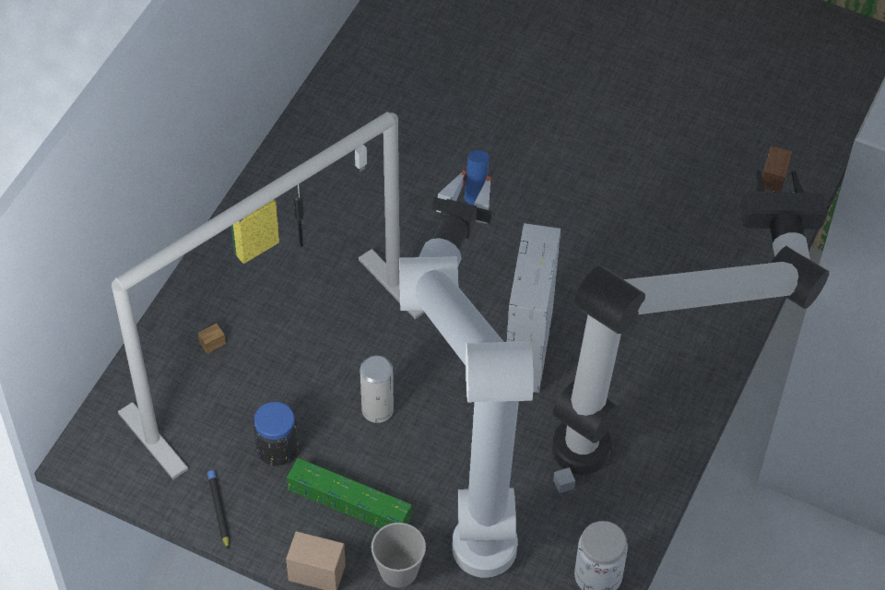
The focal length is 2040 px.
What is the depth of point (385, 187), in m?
3.308
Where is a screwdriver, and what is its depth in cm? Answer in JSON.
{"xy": [299, 215], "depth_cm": 318.5}
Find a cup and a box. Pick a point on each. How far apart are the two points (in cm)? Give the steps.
Cup: at (398, 553), depth ≈ 325.3 cm
Box: at (347, 495), depth ≈ 326.8 cm
Offset in the image plane ≈ 12.3 cm
Depth offset = 326.8 - 325.3 = 1.5 cm
Distance = sqrt(offset in the image plane^2 + depth offset^2) = sqrt(12.3^2 + 1.5^2) = 12.4 cm
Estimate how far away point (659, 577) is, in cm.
407.3
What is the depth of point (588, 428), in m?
3.229
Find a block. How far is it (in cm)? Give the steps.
Location: (775, 169)
Edges: (770, 189), (780, 148)
Apparent size = sqrt((780 - 770)^2 + (189 - 148)^2) = 42 px
Real size ≈ 7.2 cm
Distance = focal length * real size / apparent size = 2040 * 7.2 / 42 = 349.7 cm
